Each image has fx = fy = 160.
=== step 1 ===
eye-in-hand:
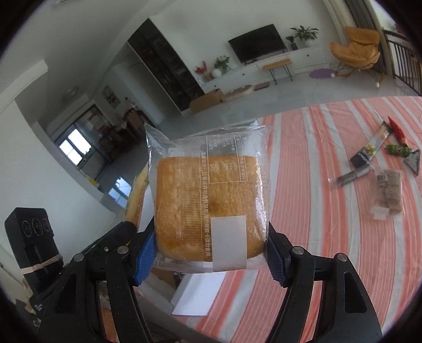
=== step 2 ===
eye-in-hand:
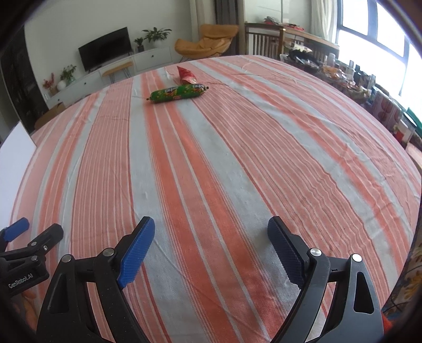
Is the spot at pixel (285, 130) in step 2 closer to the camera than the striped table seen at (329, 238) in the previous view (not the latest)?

yes

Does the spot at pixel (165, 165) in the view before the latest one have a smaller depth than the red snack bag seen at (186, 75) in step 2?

yes

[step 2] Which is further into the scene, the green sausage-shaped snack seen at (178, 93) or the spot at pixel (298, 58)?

the spot at pixel (298, 58)

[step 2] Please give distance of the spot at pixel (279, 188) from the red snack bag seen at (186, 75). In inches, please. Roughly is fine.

11 in

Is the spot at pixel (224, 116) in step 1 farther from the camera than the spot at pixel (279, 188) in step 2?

yes

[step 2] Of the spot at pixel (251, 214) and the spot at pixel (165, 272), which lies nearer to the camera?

the spot at pixel (165, 272)

